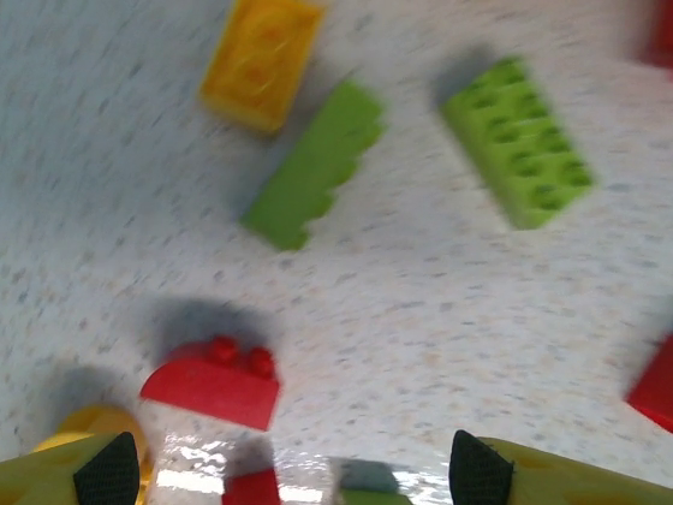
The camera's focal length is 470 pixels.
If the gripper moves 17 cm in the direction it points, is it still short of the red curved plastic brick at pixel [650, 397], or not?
no

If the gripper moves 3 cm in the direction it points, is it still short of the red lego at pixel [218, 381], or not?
yes

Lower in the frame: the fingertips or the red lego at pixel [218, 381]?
the fingertips

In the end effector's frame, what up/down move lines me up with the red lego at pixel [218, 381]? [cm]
down by 3.2 cm

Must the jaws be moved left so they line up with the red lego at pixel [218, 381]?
yes

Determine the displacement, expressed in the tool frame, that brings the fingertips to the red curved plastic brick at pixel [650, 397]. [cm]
right by 15.9 cm, then down by 6.5 cm, then forward by 9.8 cm

